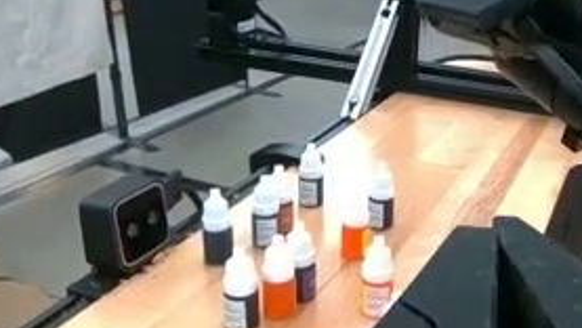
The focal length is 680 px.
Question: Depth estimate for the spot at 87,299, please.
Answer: Looking through the camera, the spot at 87,299 is about 1.4 ft away.

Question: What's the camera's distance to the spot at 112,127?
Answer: The distance from the camera to the spot at 112,127 is 9.3 ft.

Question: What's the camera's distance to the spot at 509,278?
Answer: From the viewpoint of this photo, the spot at 509,278 is 0.3 ft away.

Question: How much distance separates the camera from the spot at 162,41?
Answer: Seen from the camera, the spot at 162,41 lies at a depth of 9.7 ft.

